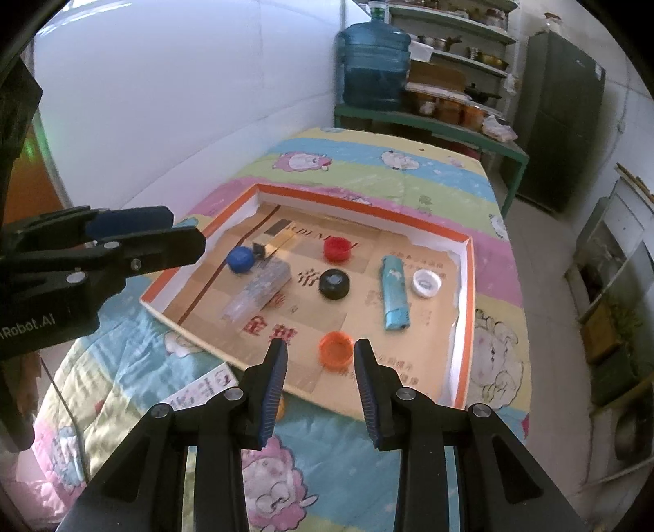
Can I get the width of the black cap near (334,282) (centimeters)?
3.0
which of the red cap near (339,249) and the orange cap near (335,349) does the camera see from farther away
red cap
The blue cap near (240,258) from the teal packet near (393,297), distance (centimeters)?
16.0
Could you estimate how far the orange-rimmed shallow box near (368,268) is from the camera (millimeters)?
268
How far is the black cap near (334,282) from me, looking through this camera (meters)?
0.238
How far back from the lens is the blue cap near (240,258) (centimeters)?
25.7
